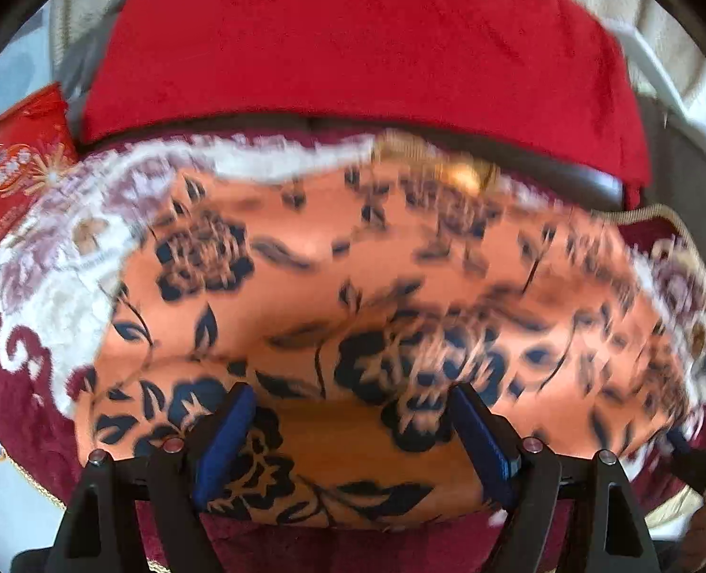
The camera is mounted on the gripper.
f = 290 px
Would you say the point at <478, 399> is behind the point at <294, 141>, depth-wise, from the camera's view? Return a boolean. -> False
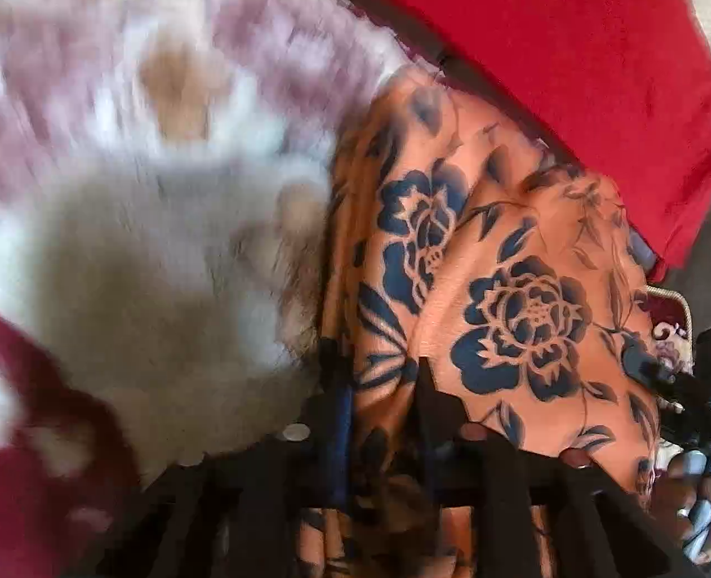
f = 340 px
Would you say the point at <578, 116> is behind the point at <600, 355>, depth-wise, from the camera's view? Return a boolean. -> True
